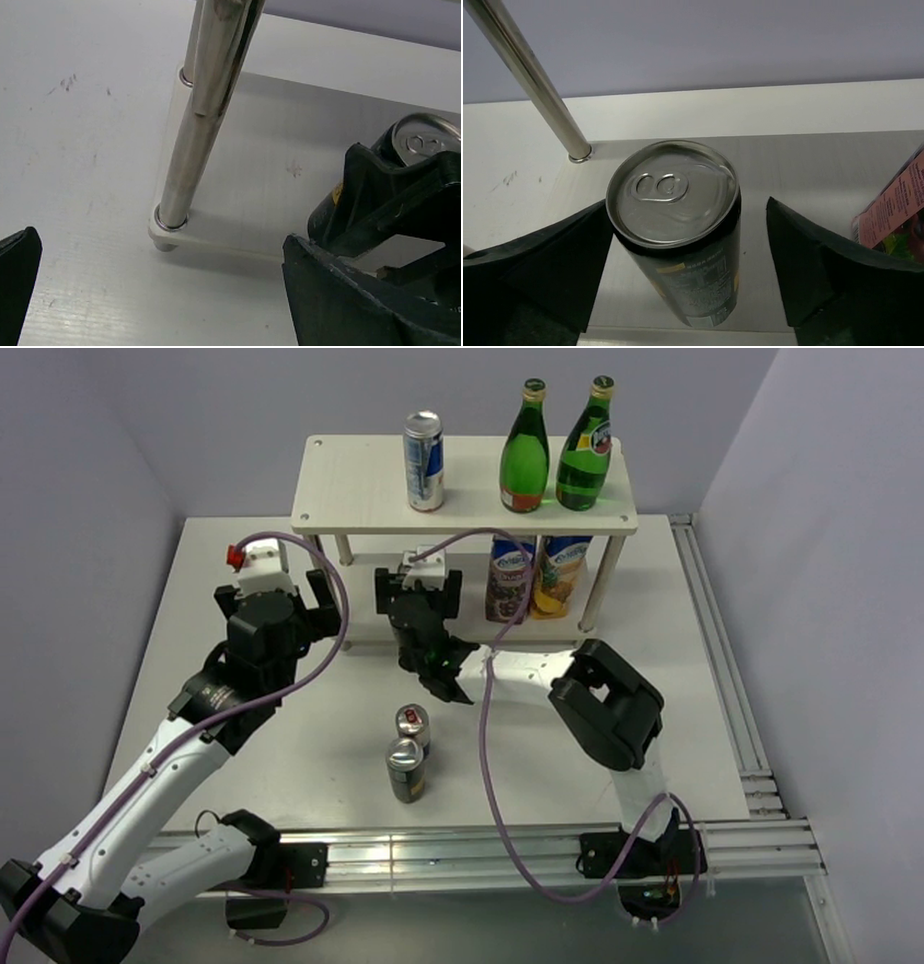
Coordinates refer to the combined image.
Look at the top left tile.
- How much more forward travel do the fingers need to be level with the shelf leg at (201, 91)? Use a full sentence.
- The gripper's remaining advance to be level with the shelf leg at (201, 91) is 87 mm.
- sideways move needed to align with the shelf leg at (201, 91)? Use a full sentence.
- Measured sideways from the fingers, the position of the shelf leg at (201, 91) is 16 mm right.
